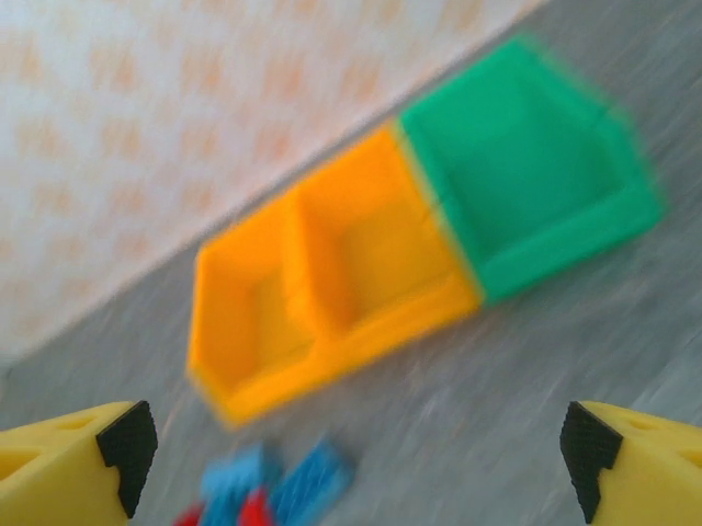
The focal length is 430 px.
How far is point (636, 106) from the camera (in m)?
0.34
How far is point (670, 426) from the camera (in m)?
0.08
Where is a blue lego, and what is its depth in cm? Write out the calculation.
Position in the image: (255, 468)
Edge pixels: (200, 492), (277, 460)
Size in the image = √((277 - 200)² + (492 - 460)²) = 83 px
Actual size ≈ 6.6 cm
Distance from the camera = focal length × actual size / size in the image = 430 × 6.6 / 83 = 34.2 cm
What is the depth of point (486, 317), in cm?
31.9
